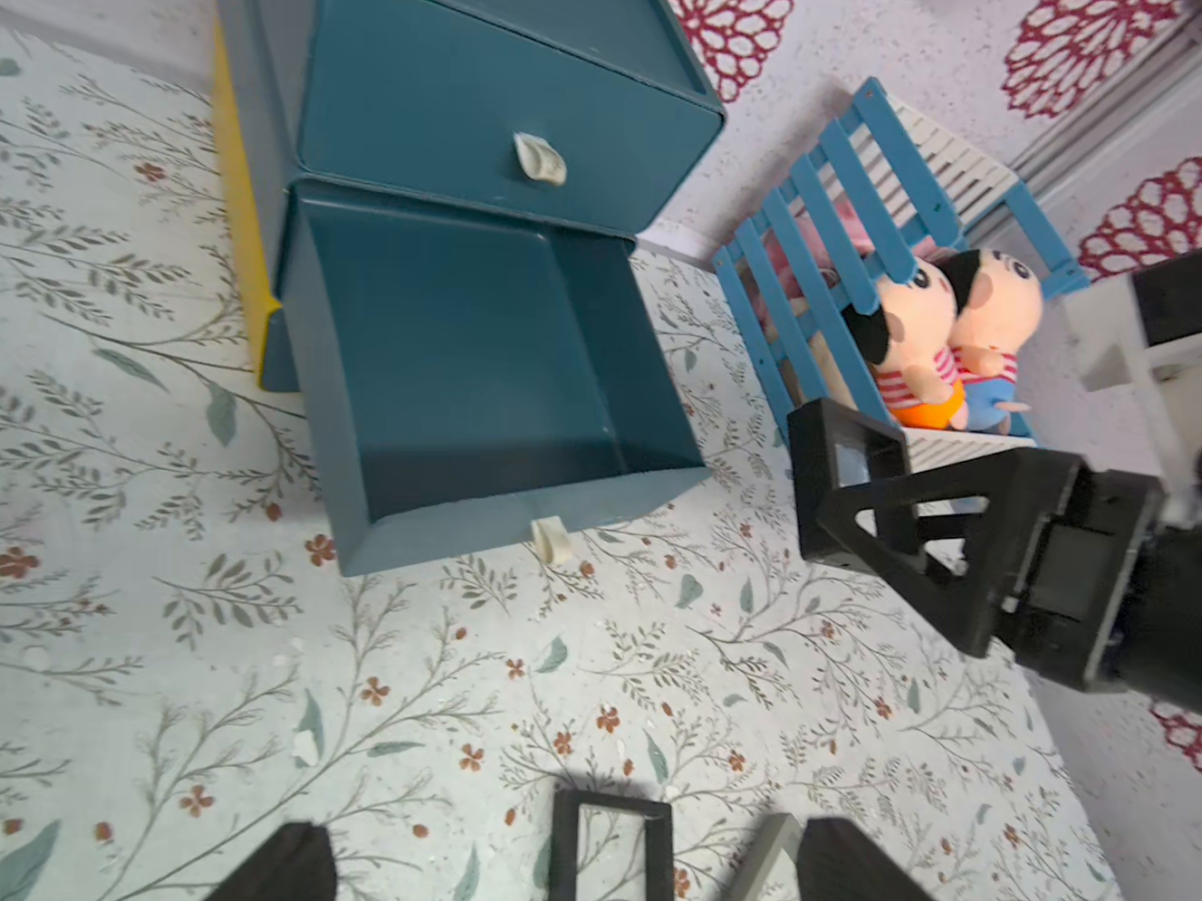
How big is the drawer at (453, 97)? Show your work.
Real span ≈ 17.4 cm
Edges: (306, 69), (706, 146)
Span in the image = sqrt((706 - 306)^2 + (146 - 69)^2) = 407 px
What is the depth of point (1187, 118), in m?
0.61
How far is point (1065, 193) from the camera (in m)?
0.68
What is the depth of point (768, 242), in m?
0.63
